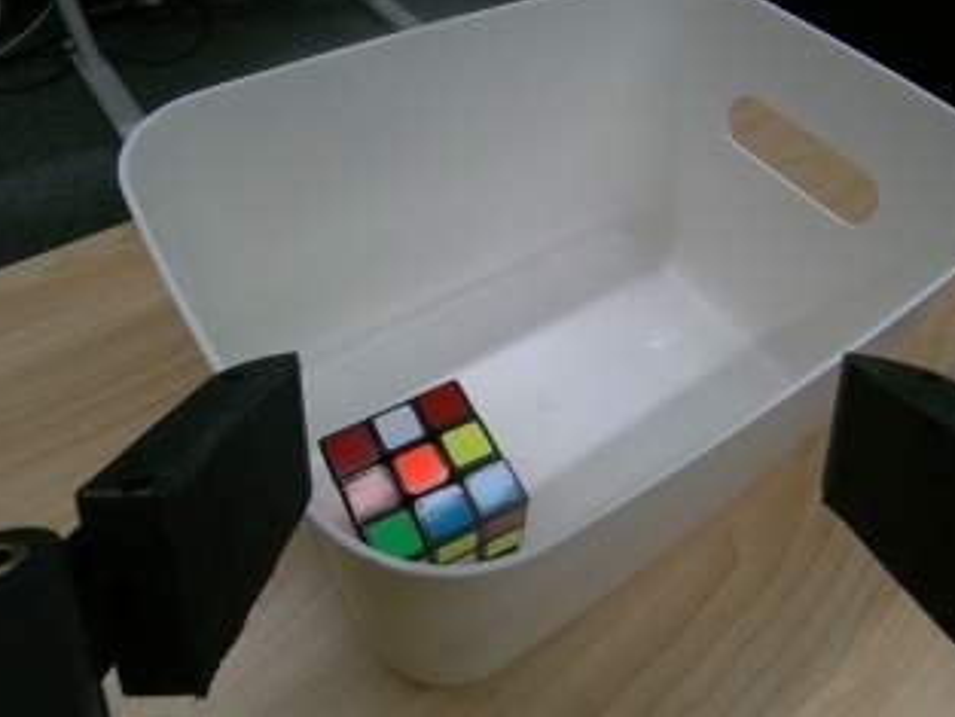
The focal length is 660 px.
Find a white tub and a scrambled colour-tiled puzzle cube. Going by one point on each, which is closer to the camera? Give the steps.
White tub: at (465, 202), depth ≈ 31.3 cm
Scrambled colour-tiled puzzle cube: at (431, 486), depth ≈ 22.7 cm
Depths: 22.7 < 31.3
Answer: scrambled colour-tiled puzzle cube
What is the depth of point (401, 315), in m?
0.34
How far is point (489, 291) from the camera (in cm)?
35.7
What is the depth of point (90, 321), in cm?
33.4
